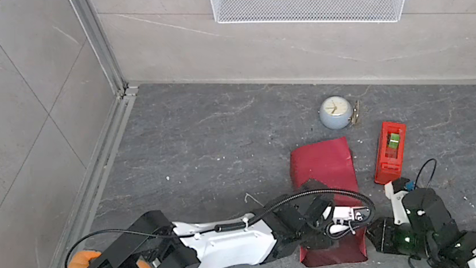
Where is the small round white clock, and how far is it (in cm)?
(335, 112), 110.8 cm
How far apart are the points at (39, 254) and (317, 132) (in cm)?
69.2
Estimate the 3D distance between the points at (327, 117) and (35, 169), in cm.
68.0
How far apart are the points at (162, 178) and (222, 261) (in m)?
0.523
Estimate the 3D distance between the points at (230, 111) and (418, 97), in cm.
53.5
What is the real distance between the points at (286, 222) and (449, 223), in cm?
27.2
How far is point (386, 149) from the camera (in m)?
1.007
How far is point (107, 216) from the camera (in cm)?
97.1
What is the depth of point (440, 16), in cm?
108.6
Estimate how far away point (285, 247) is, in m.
0.660
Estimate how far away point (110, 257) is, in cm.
48.2
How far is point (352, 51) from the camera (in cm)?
118.3
